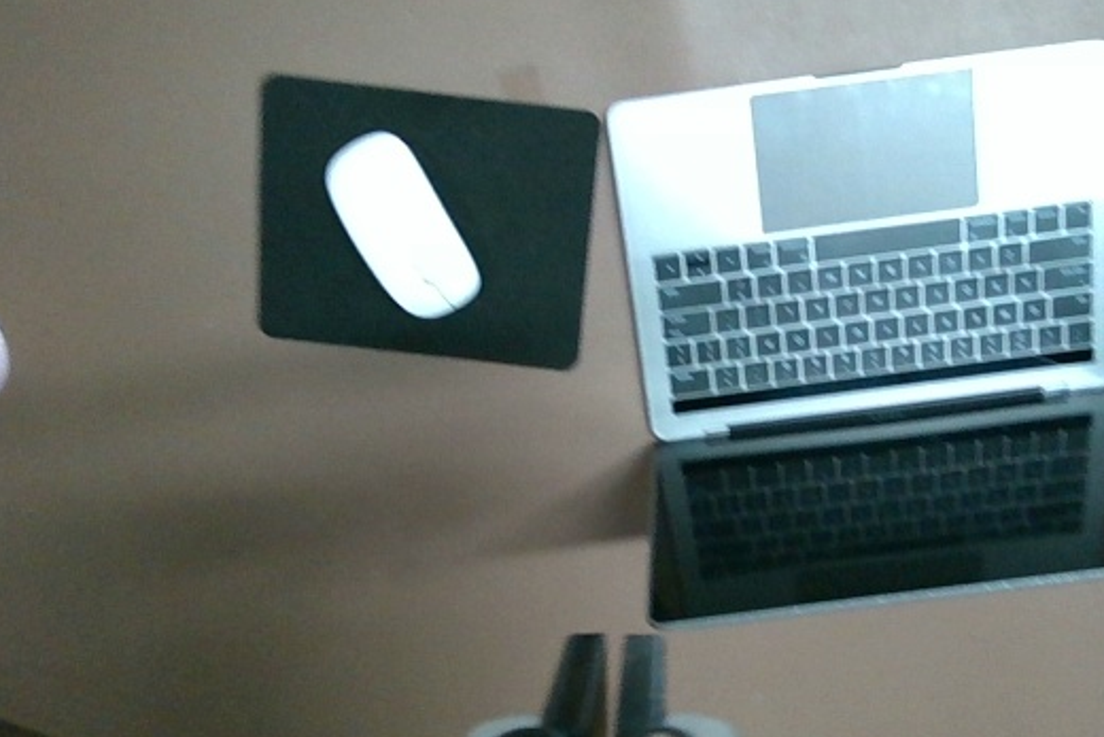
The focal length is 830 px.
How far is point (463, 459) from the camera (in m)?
0.545
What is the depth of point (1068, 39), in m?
0.487
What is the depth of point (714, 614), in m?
0.351
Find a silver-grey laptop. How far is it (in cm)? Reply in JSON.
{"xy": [886, 241], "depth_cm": 50.9}
